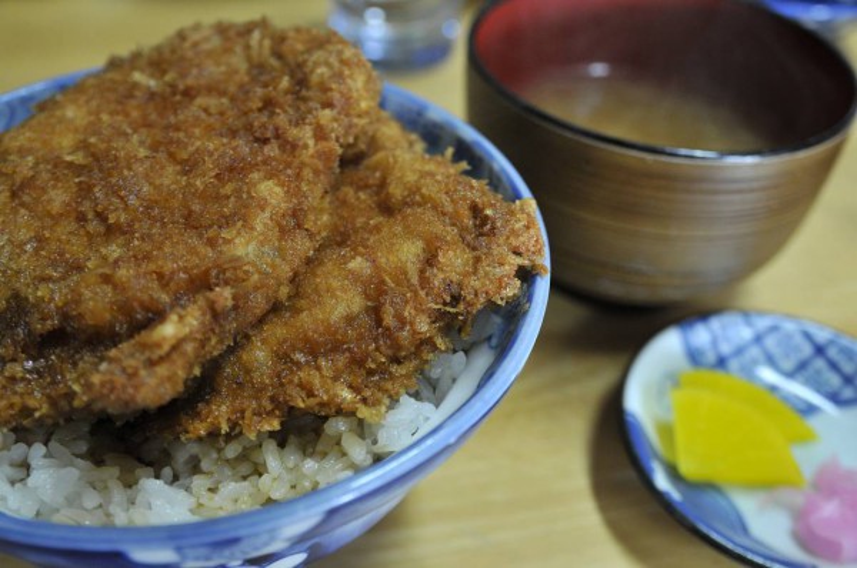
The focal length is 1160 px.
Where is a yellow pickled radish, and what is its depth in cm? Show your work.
Pixel: (752, 400)
Edges: (689, 370), (816, 435)
Size in the image = √((816 - 689)² + (435 - 370)²) = 143 px
Real size ≈ 4.1 cm
Distance from the camera = focal length × real size / size in the image = 1160 × 4.1 / 143 = 33.3 cm
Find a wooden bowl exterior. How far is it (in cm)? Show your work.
Pixel: (650, 204)
Edges: (470, 122), (790, 233)
Size in the image = √((790 - 470)² + (233 - 122)²) = 339 px
Real size ≈ 9.5 cm
Distance from the camera = focal length × real size / size in the image = 1160 × 9.5 / 339 = 32.5 cm
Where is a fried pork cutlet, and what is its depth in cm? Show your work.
Pixel: (370, 300)
Edges: (184, 437), (496, 194)
Size in the image = √((496 - 184)² + (437 - 194)²) = 395 px
Real size ≈ 8.9 cm
Distance from the camera = focal length × real size / size in the image = 1160 × 8.9 / 395 = 26.1 cm
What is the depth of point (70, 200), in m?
0.27
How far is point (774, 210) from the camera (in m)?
0.32
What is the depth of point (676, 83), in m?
0.39
